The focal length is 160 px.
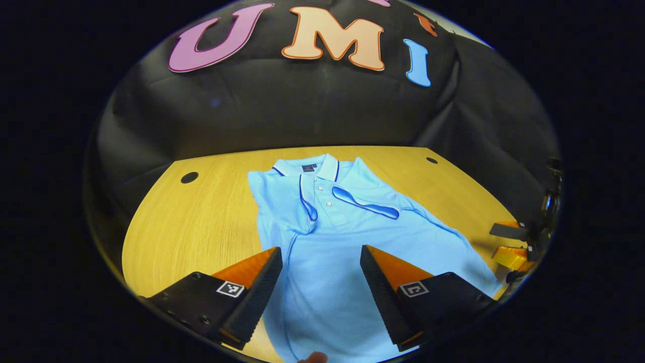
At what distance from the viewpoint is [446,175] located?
0.421 metres

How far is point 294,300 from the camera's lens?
0.444ft

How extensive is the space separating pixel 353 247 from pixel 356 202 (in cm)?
10.2

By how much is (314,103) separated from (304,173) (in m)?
0.249

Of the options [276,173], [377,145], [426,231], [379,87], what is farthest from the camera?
[377,145]

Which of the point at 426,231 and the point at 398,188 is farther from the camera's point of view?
the point at 398,188

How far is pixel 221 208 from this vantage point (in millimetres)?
245

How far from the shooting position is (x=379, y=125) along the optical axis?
52.1 centimetres

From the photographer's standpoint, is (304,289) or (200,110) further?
(200,110)

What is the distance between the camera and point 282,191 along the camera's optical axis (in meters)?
0.302

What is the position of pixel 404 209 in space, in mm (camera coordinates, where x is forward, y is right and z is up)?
(273, 155, -51)

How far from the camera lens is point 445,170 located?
0.456 m

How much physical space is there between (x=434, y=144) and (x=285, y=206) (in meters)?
0.798

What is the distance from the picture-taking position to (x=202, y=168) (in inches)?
13.69

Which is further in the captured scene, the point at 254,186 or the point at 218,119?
the point at 218,119

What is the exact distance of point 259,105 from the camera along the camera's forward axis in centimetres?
36.7

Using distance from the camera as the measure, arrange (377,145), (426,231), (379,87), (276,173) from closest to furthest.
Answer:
(426,231)
(276,173)
(379,87)
(377,145)

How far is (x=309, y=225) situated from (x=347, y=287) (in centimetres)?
11.3

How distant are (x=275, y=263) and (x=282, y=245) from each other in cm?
7.9

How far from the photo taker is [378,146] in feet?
1.806

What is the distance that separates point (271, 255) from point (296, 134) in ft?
1.365

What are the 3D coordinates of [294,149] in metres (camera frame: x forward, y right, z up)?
(0.471, -0.085, 0.122)

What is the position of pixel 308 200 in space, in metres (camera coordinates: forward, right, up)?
(0.277, -0.025, -0.029)
